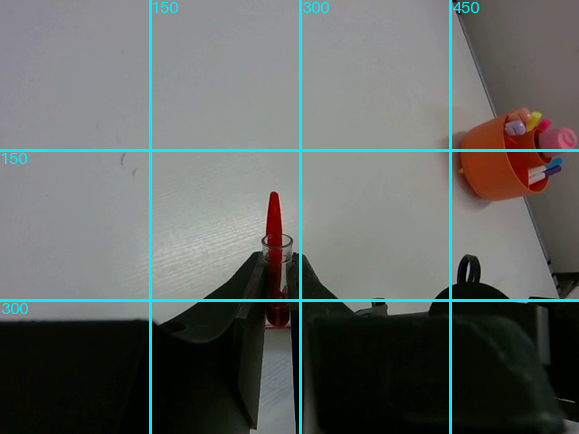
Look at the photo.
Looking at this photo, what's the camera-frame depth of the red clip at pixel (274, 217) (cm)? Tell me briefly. Somewhere near 14.5 centimetres.
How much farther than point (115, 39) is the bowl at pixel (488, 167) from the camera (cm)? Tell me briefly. 22.1 centimetres farther.
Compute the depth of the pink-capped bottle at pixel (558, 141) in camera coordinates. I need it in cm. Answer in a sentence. I'd estimate 54.8 centimetres.
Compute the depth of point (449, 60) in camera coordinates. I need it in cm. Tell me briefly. About 71.0 centimetres from the camera.
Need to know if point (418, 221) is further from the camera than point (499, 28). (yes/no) no
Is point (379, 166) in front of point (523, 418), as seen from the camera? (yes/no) no
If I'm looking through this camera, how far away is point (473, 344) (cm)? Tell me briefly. Looks like 3.2 centimetres.
